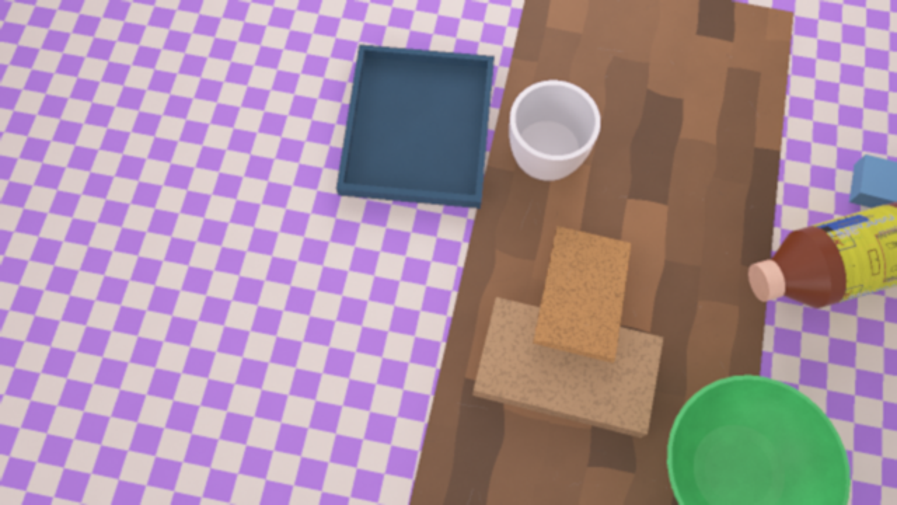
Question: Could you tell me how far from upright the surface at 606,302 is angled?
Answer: 74°

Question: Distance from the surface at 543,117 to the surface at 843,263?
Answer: 26.7 centimetres

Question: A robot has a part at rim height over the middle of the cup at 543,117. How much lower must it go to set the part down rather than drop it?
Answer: 5.0 centimetres

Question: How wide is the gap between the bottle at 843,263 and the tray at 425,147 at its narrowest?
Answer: 21.9 centimetres

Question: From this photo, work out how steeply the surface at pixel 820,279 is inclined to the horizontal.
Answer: 48°

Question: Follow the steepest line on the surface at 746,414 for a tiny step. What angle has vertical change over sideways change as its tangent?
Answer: 43°

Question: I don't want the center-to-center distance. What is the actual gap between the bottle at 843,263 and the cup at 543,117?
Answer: 15.5 centimetres

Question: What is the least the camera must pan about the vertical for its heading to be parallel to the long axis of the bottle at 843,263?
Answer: 73°

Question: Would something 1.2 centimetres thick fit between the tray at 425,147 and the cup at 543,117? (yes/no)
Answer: yes

